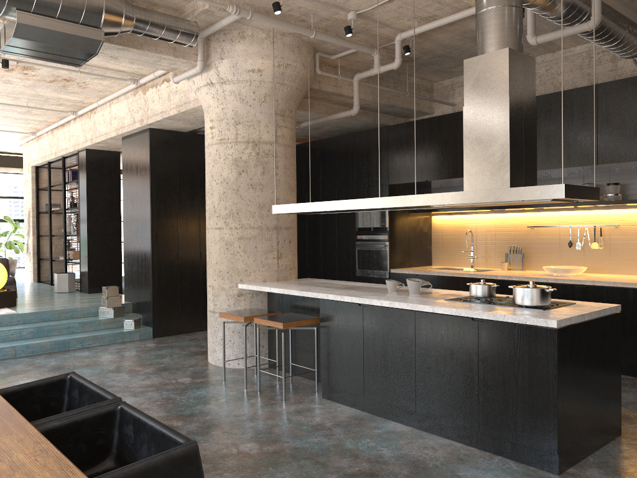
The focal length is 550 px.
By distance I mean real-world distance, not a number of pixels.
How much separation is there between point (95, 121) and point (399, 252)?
541 centimetres

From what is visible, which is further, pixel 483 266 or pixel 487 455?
pixel 483 266

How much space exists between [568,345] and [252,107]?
4080 millimetres

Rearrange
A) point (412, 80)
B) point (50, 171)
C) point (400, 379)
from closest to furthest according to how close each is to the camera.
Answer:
point (400, 379) → point (412, 80) → point (50, 171)

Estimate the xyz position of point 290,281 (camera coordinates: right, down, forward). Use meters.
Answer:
(-0.32, 0.48, 6.18)

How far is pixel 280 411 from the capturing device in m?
4.62

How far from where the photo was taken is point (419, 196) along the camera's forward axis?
4379mm

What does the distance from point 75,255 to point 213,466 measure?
887cm

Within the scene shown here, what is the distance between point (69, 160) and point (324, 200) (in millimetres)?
5656

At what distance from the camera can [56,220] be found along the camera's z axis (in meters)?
12.5

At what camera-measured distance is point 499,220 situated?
25.5 ft

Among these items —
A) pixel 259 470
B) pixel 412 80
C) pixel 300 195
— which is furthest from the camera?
pixel 300 195

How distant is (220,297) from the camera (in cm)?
620

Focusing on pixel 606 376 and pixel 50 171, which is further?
pixel 50 171

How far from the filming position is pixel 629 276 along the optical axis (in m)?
6.31

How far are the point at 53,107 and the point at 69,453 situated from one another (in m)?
8.42

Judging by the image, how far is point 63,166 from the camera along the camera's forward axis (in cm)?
1069

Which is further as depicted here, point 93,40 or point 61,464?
point 93,40

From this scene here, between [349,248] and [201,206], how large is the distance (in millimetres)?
2358

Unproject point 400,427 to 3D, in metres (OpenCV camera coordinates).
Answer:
(0.63, 1.44, 4.23)

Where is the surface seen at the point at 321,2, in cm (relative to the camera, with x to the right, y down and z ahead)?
(3, -234, 547)

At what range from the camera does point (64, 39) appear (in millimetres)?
4480

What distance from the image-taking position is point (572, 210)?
700 cm
